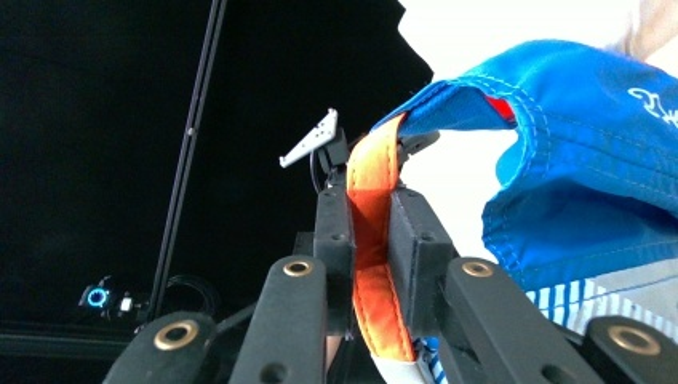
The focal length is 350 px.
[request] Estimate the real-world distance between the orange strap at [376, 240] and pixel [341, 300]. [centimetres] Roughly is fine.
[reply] 4 centimetres
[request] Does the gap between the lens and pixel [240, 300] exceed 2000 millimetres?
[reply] no
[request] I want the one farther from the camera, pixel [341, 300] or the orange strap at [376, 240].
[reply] the orange strap at [376, 240]
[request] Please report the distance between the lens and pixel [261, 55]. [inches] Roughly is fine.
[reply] 44 inches
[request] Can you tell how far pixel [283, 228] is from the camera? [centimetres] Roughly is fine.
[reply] 130 centimetres
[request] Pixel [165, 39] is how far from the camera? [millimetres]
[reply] 1038 millimetres
